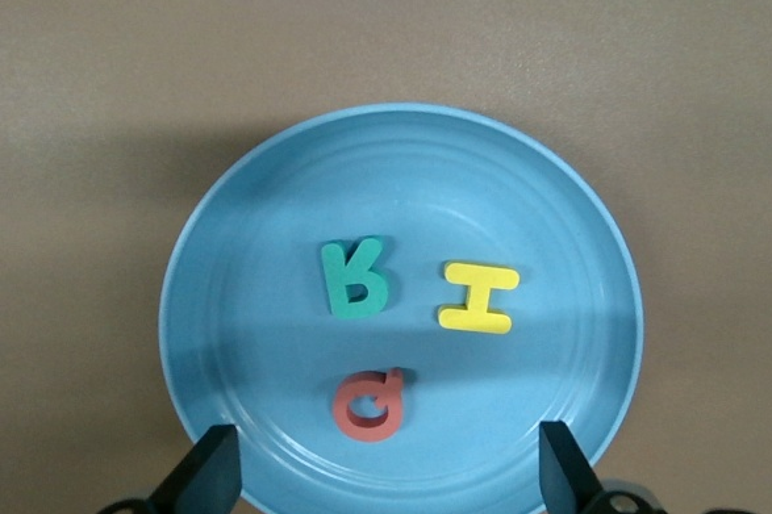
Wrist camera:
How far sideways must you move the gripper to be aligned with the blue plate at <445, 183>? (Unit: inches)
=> 0.8 in right or so.
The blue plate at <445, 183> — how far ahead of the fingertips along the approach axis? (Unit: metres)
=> Estimated 0.056 m.
